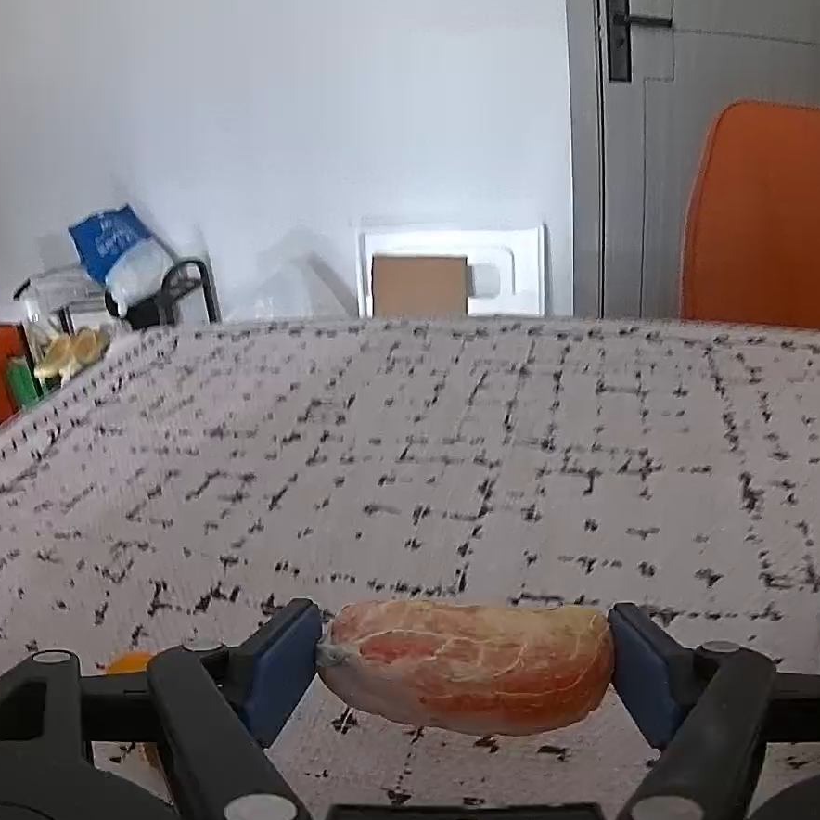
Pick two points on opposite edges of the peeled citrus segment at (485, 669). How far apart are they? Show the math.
Actual size ≈ 5.2 cm
Opposite edges: (317, 663), (612, 675)
Size in pixels = √((612 - 317)² + (675 - 663)²) = 295 px
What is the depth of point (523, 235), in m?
1.600
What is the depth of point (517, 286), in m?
1.657
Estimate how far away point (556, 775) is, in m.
0.173
